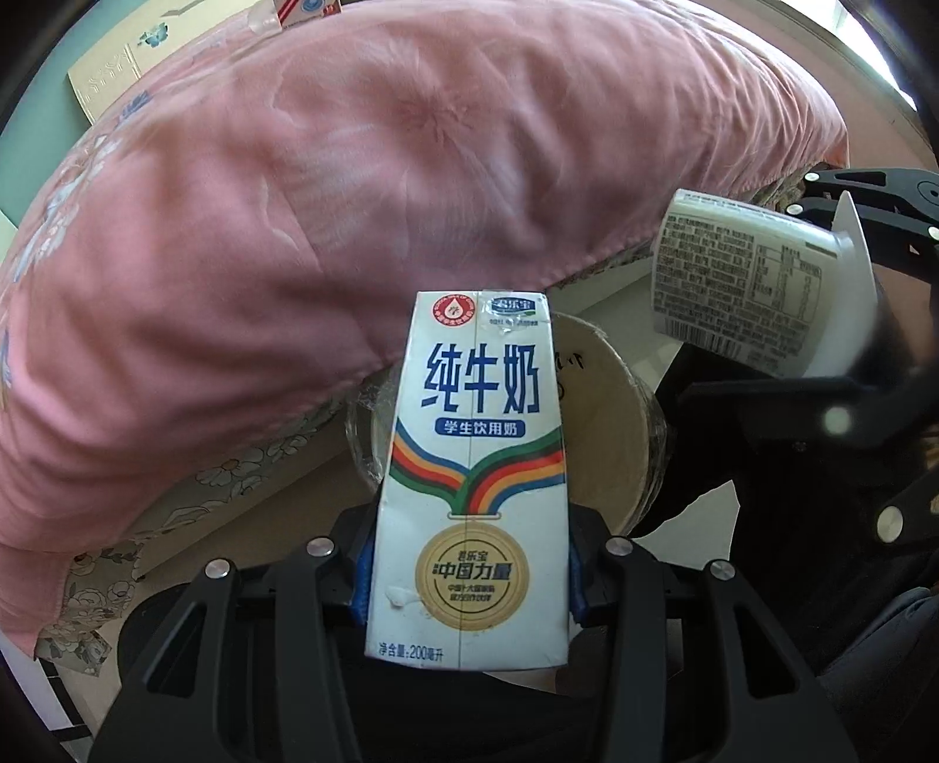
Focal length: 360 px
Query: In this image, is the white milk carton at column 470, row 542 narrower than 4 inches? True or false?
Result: True
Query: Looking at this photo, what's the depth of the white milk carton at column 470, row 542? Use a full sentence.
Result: From the look of it, the white milk carton at column 470, row 542 is 3.1 inches from the camera.
